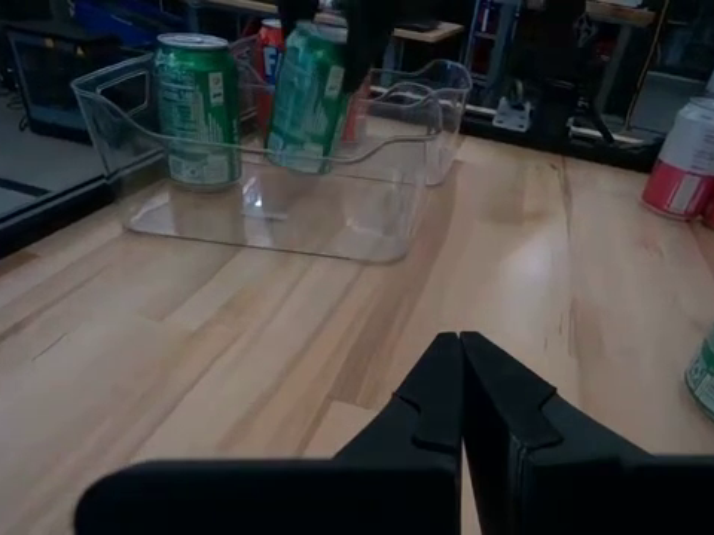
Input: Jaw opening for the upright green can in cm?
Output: 6.2
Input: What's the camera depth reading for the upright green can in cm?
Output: 39.0
